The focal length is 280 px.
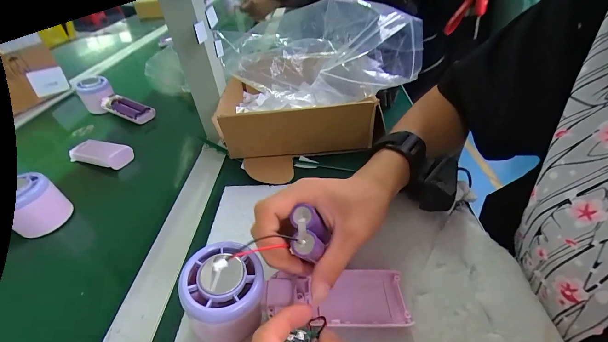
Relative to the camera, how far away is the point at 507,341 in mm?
195

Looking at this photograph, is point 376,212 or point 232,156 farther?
point 232,156

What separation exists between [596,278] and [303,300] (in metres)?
0.201

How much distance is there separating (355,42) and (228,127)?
0.884ft

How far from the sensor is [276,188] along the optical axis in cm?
33.0

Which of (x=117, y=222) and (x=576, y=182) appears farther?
(x=117, y=222)

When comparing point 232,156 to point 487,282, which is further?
point 232,156

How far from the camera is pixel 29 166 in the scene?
0.694m

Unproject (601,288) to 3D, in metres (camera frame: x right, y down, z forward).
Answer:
(0.198, 0.078, 0.183)

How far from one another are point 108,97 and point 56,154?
0.819ft

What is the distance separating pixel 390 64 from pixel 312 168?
278 mm

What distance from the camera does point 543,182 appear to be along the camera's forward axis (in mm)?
209

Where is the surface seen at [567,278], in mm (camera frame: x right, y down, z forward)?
(186, 76, 194)

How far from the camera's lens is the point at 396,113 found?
0.470m

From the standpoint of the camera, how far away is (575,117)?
19.1cm

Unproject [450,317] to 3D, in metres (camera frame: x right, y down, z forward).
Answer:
(0.112, 0.112, 0.210)

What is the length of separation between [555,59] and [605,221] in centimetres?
12.9

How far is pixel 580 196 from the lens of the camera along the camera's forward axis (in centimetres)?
19.3

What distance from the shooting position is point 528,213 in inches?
8.97

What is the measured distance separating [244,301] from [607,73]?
27.8 cm

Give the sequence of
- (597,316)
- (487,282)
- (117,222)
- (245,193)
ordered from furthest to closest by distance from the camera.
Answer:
(117,222), (245,193), (487,282), (597,316)

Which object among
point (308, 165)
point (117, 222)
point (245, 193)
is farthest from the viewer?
point (117, 222)

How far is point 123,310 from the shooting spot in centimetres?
24.2
